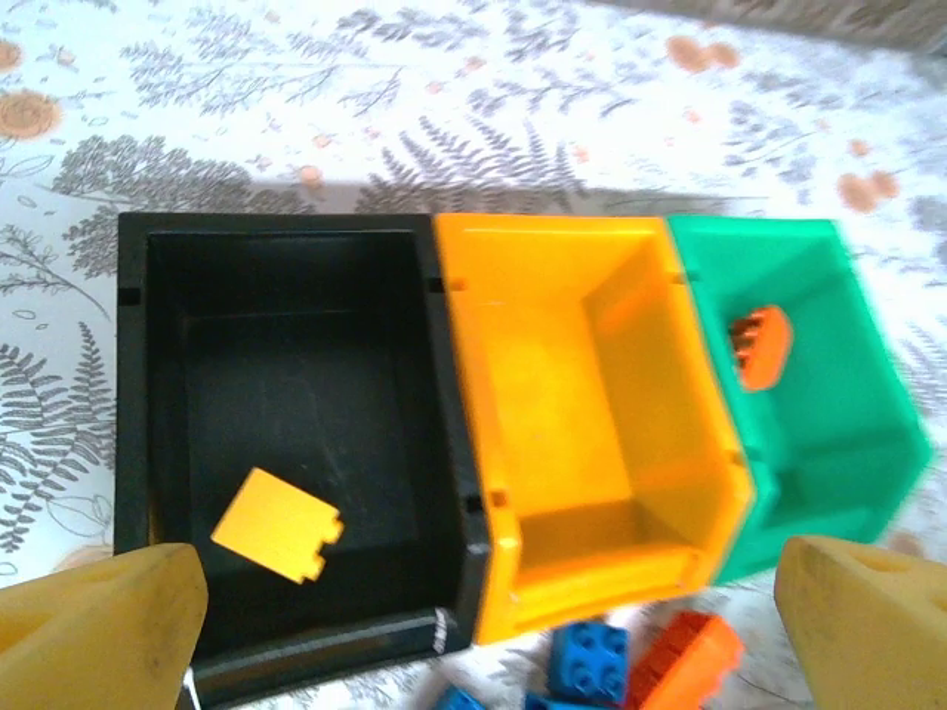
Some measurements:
- To slide the black bin located at x=284, y=340 away from the centre of the photo, which side of it should you push on, right or left?
- Right.
- Does nudging the blue brick located at x=589, y=651 toward the left edge of the picture mean closing in on the smooth-sided yellow-orange brick located at x=274, y=524 sideways?
- Yes.
- Numbering them 1 and 2 from the left in this photo, which gets number 1, the blue brick located at x=589, y=651 or the smooth-sided yellow-orange brick located at x=274, y=524?
- The smooth-sided yellow-orange brick.
- Moving the green bin located at x=836, y=450 away from the photo's centre by pulling: which side is the puller on, right or left?
- Right.
